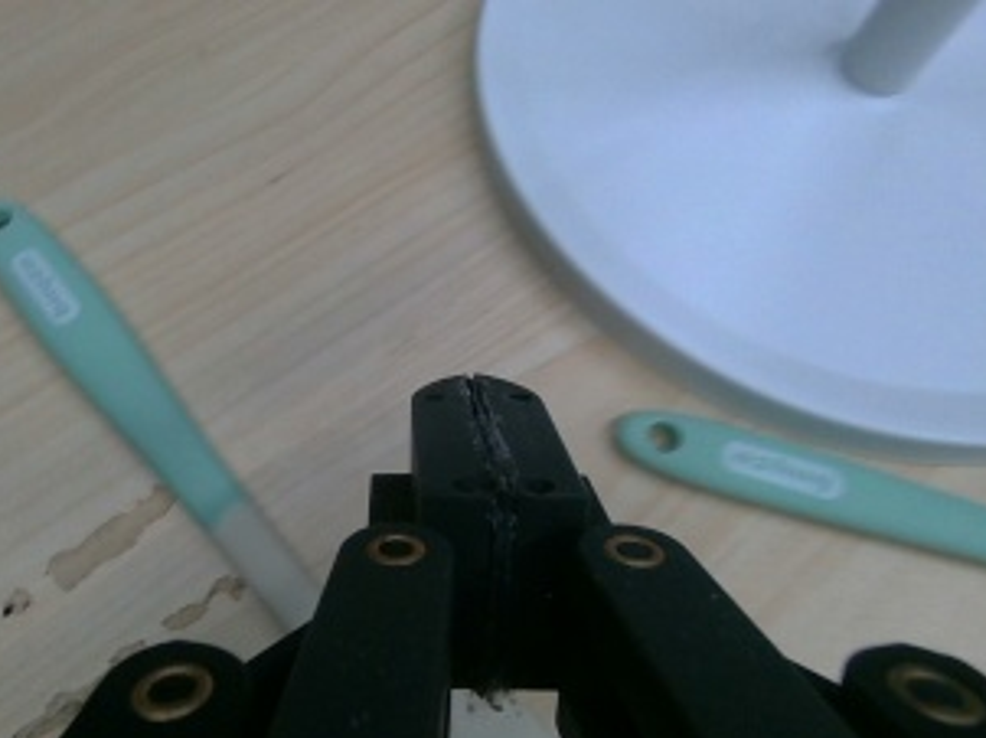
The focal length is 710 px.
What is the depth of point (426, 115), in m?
0.195
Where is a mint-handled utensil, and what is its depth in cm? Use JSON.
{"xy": [713, 455], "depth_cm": 14.8}
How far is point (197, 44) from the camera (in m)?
0.208
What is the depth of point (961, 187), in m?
0.173
